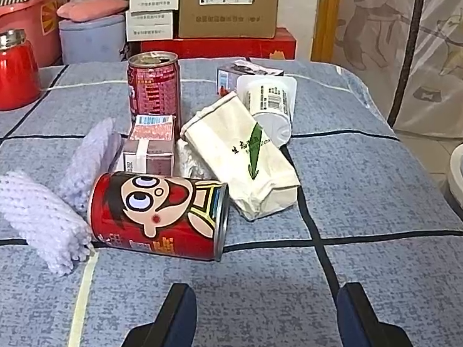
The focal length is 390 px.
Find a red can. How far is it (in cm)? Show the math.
Position in the image: (136, 212)
Edge pixels: (153, 252), (163, 176)
Size in the image = sqrt((163 - 153)^2 + (252 - 176)^2) = 77 px
Physical size ≈ 4.8 cm
Depth = focal length * physical size / size in the image = 390 * 4.8 / 77 = 24.3 cm
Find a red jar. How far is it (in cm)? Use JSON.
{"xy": [11, 69], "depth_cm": 40.8}
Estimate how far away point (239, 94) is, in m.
0.387
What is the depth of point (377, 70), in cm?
144.2
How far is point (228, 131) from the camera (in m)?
0.271
